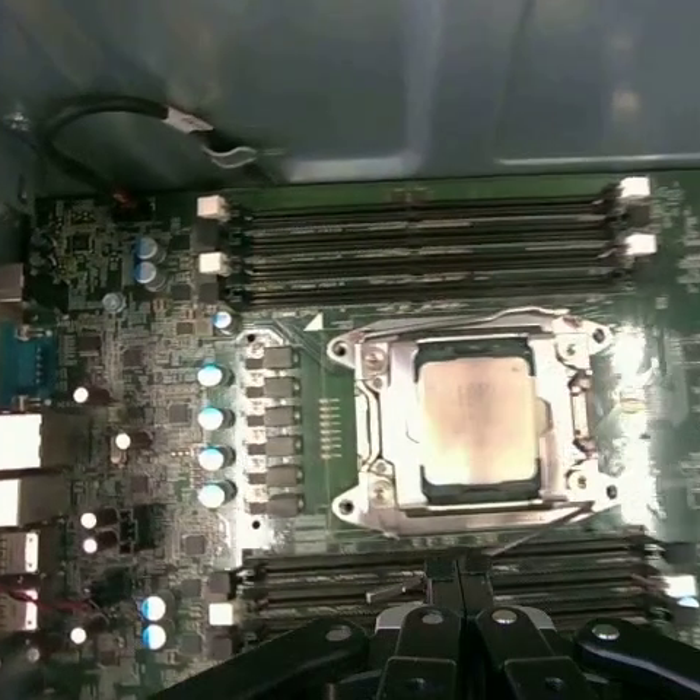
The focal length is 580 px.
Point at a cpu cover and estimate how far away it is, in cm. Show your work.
Pixel: (375, 423)
Opposite edges: (356, 427), (588, 415)
Span in pixels = sqrt((588 - 356)^2 + (427 - 415)^2) = 232 px
Physical span ≈ 8.1 cm
Depth = focal length * physical span / span in pixels = 580 * 8.1 / 232 = 20.2 cm
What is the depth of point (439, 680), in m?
0.087
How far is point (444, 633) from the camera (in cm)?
10.6
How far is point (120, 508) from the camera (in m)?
0.201
